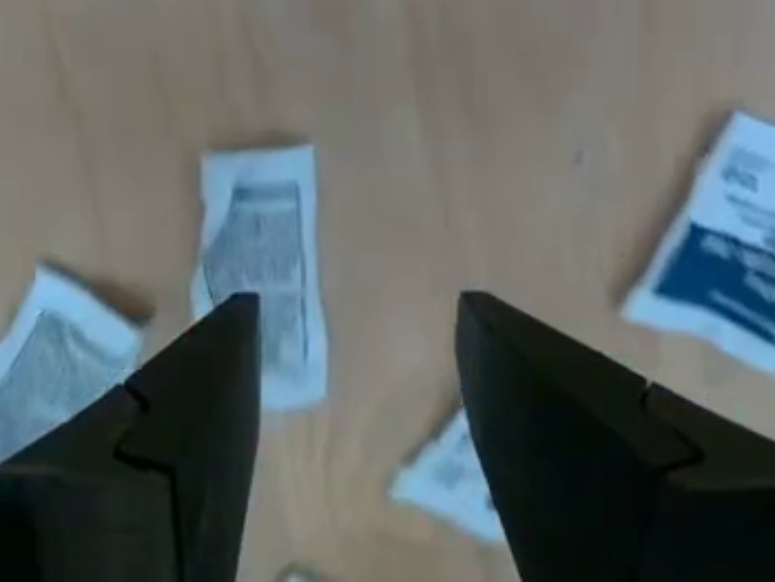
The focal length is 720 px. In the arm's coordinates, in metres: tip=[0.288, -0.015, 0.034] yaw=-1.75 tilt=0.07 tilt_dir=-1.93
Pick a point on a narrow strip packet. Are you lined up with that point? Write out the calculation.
Narrow strip packet: at (264, 266)
Spot straight below the gripper: (327, 221)
Gap right in the picture ≈ -0.014 m
Gap up in the picture ≈ -0.010 m
Picture right, in the arm's axes = (cos(yaw), sin(yaw)) = (cos(-1.75), sin(-1.75)) = (-0.178, -0.984)
Picture up, in the arm's axes = (-sin(yaw), cos(yaw)) = (0.984, -0.178)
Move = gap right · picture right + gap up · picture up = -0.014 · (-0.178, -0.984) + (-0.010) · (0.984, -0.178) = (-0.007, 0.016) m
Goal = tip + move = (0.288, -0.015) + (-0.007, 0.016) = (0.281, 0.001) m
Distance to move = √((-0.007)² + 0.016²) = 0.017 m
Lined up (within 0.02 m)? 0.017 < 0.02, so yes
